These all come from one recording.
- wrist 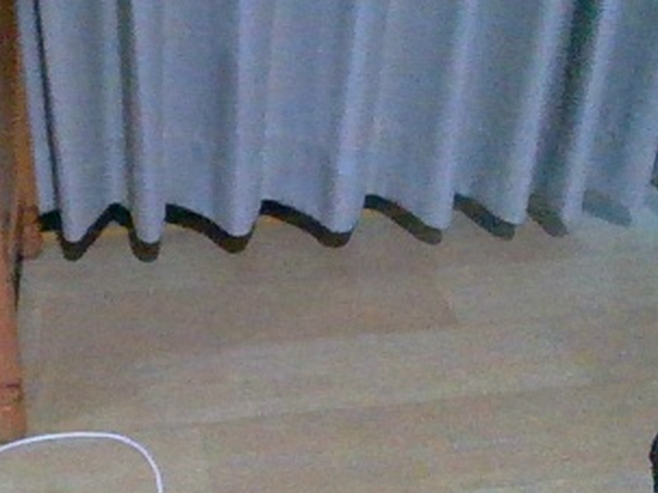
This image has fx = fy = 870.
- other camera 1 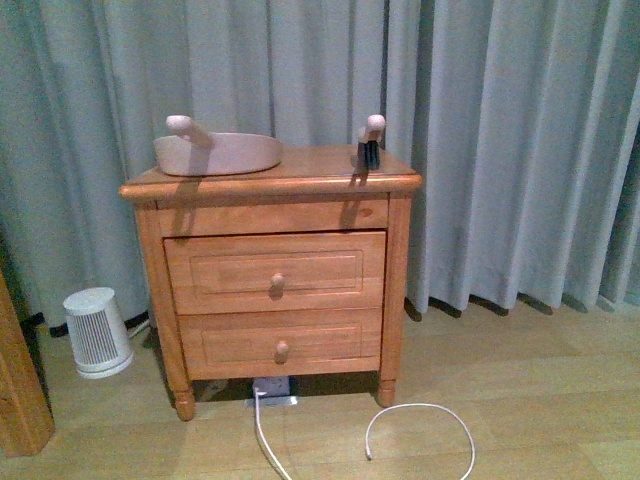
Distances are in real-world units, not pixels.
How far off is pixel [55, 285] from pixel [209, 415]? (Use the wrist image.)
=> 31.5 centimeters.
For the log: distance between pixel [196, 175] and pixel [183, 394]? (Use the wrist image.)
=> 27.5 centimeters.
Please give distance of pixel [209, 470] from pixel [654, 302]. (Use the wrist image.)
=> 64.2 centimeters.
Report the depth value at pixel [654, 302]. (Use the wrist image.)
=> 117.4 centimeters.
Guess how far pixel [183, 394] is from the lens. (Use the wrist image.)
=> 95.0 centimeters.
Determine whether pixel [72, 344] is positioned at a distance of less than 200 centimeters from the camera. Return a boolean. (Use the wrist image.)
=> True
